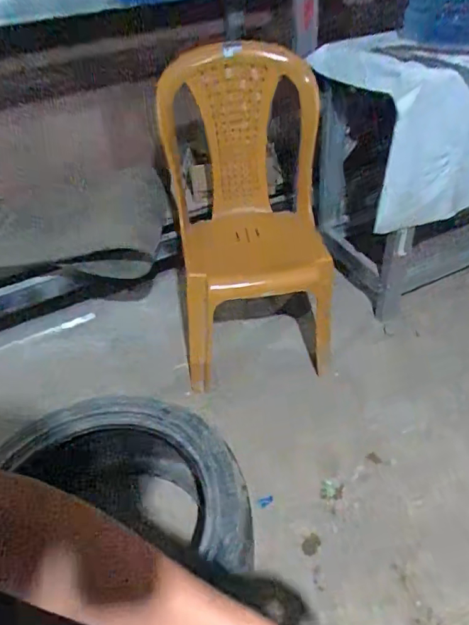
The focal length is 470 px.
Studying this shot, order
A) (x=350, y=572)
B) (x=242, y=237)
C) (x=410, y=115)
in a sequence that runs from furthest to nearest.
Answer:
(x=242, y=237) > (x=410, y=115) > (x=350, y=572)

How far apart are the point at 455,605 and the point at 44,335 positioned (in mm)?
1483

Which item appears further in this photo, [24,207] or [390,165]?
[390,165]

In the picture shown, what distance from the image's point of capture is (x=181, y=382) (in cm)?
164.1

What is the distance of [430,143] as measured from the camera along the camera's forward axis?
1252 millimetres

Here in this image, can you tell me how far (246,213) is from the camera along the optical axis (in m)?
1.375

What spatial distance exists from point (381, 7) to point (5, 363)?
170.8 cm

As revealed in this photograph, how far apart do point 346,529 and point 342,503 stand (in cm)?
6.0

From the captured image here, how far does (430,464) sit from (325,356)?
0.548m

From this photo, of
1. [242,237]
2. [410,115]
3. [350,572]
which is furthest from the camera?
[242,237]

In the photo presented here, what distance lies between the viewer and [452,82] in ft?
3.710

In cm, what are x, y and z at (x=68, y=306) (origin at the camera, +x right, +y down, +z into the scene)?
(-61.5, -2.2, 174.6)

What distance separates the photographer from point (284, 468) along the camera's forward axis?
1361mm

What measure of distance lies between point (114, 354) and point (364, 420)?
34.12 inches

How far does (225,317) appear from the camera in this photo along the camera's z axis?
5.680 feet

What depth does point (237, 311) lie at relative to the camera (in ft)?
5.586

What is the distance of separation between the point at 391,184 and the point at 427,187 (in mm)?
116

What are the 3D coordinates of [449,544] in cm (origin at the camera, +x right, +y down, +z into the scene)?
(50.7, 54.7, 111.0)

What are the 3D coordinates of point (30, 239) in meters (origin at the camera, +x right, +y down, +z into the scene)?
(-0.559, -0.201, 1.289)

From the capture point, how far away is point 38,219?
4.012ft

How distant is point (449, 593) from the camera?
1021mm

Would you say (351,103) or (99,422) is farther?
(351,103)

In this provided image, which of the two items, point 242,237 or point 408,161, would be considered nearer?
point 408,161
